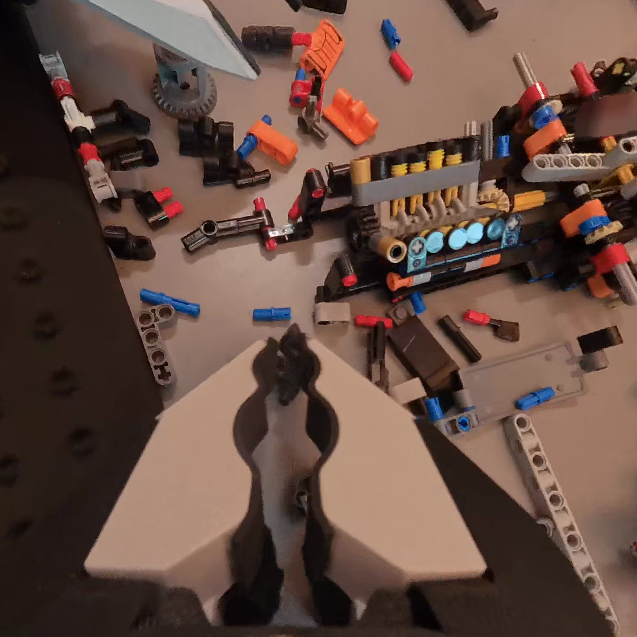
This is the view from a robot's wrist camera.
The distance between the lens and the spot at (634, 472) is 18 centimetres.
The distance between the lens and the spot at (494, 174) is 20 centimetres.
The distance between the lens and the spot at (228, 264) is 18 centimetres.
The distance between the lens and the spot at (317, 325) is 18 centimetres.
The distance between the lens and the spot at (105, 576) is 5 centimetres.
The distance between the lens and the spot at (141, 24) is 14 centimetres.
